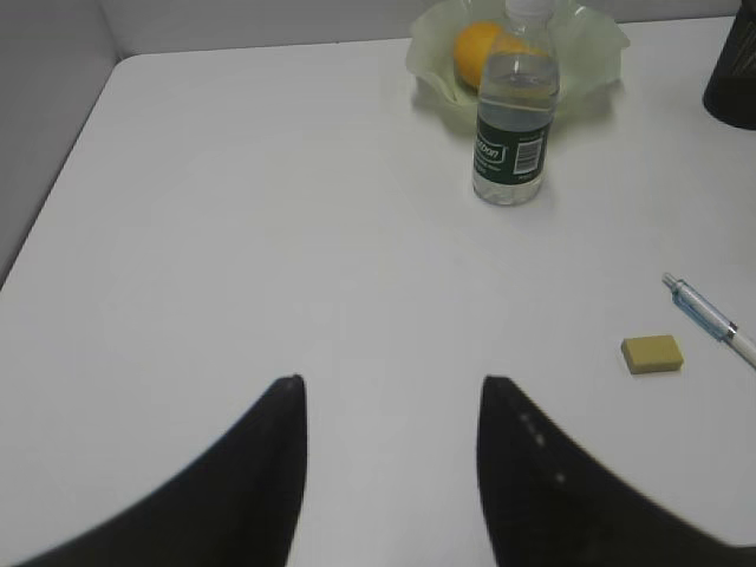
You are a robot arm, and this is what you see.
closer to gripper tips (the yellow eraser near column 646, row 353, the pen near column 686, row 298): the yellow eraser
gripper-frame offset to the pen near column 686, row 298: right 0.212 m; down 0.095 m; forward 0.278 m
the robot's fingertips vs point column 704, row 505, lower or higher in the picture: higher
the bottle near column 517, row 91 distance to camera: 0.419 m
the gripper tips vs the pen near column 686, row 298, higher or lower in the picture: lower
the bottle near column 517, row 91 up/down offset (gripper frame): up 0.041 m
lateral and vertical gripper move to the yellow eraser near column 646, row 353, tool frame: right 0.171 m; down 0.116 m
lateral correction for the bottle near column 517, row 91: right 0.096 m
